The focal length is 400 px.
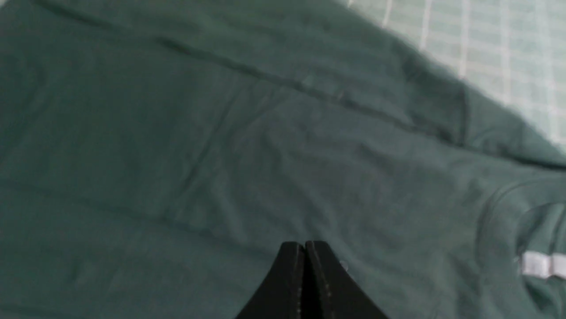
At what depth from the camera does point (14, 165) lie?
1.210ft

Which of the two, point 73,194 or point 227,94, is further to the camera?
point 227,94

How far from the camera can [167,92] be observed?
42.1cm

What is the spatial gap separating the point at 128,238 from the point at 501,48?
1.552 feet

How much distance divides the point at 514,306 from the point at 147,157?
0.34 metres

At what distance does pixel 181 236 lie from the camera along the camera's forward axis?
34.0 cm

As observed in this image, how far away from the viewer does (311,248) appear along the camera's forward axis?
0.11 m

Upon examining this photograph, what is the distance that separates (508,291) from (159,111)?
0.36 metres

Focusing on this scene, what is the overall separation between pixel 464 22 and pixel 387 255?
0.35 m

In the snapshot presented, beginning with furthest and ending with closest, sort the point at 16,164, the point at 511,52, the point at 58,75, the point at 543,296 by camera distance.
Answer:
the point at 511,52, the point at 58,75, the point at 16,164, the point at 543,296

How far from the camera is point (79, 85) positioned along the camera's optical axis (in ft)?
1.38

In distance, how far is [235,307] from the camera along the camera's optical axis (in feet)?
1.03

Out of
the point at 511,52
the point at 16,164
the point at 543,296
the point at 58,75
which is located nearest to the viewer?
the point at 543,296

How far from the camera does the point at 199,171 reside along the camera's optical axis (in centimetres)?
37.4

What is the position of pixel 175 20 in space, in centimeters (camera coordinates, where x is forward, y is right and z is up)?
(48.3, -13.9, 17.6)

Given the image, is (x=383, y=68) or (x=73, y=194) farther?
(x=383, y=68)

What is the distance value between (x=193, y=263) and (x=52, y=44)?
1.041 feet

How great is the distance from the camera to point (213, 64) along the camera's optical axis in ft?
1.47

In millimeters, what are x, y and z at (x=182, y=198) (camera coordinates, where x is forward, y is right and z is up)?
(358, -97, -28)

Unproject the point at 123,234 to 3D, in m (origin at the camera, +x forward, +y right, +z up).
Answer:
(0.339, -0.141, -0.057)

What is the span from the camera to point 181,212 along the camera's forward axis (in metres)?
0.35

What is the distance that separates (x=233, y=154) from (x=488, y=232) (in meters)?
0.24

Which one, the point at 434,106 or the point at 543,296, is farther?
the point at 434,106
